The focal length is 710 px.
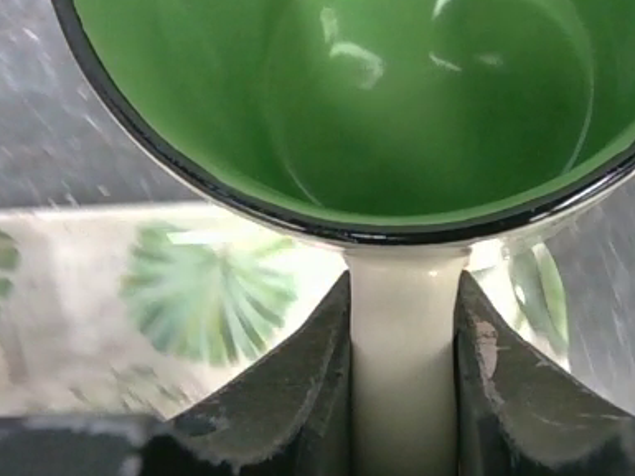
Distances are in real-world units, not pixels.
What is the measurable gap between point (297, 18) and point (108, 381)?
0.621 feet

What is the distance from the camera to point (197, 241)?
29.9cm

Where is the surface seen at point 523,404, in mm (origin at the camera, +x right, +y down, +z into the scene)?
(24, 19, 80)

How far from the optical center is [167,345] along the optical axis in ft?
0.979

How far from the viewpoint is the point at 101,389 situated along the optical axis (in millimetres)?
299

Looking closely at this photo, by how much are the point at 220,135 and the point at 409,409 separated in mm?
61

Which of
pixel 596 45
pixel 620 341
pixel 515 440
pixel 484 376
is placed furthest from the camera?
pixel 620 341

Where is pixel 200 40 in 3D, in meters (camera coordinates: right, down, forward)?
(-0.022, -0.038, 0.139)

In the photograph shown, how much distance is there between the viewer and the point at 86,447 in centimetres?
3.7

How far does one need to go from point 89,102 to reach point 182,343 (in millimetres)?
108

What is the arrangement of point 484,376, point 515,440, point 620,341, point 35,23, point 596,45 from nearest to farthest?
point 515,440
point 484,376
point 596,45
point 620,341
point 35,23

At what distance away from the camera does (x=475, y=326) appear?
108 mm

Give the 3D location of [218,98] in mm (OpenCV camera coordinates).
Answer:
(-19, -28, 142)

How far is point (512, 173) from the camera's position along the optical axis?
0.151 meters

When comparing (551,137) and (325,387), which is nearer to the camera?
(325,387)

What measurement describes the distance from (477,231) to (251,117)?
0.250 ft

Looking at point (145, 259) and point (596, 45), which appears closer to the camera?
point (596, 45)

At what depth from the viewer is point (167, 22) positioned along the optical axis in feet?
0.423

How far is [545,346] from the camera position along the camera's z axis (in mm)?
287

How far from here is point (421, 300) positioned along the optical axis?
4.49 inches

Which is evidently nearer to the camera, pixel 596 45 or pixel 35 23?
pixel 596 45

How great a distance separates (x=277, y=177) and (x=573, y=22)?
0.074 metres
